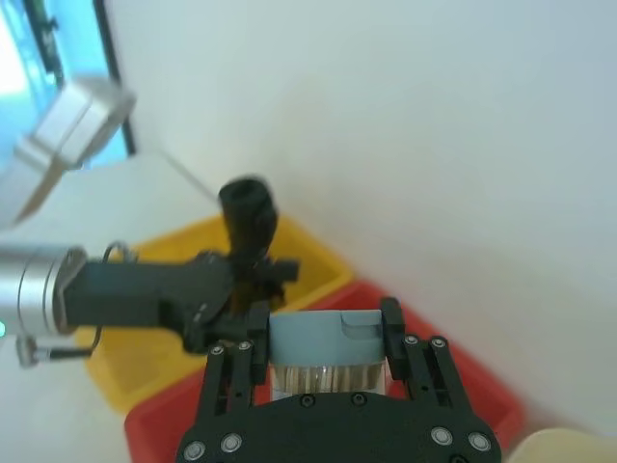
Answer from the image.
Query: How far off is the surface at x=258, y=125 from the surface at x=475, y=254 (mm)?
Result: Roughly 291 mm.
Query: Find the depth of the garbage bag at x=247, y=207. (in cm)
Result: About 32.2 cm from the camera.
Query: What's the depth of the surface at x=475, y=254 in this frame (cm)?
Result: That's 29.4 cm.
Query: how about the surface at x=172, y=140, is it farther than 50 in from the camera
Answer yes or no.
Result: No.
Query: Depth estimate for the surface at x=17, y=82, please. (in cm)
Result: Maybe 137.7 cm.
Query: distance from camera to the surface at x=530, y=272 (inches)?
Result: Looks like 10.5 in.
